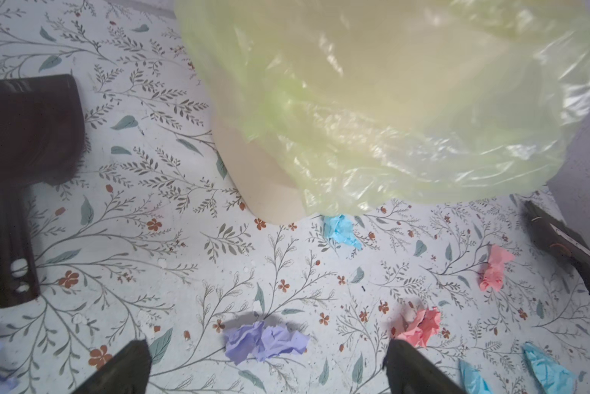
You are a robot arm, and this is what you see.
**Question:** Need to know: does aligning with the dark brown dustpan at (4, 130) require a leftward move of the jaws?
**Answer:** Yes

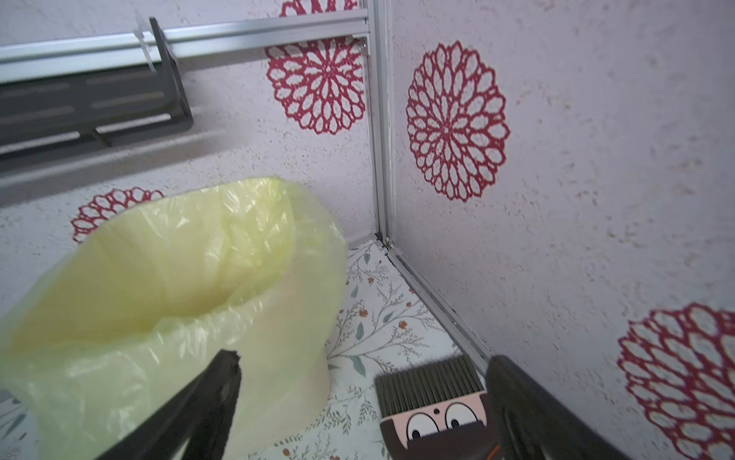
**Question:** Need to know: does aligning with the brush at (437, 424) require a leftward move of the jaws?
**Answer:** No

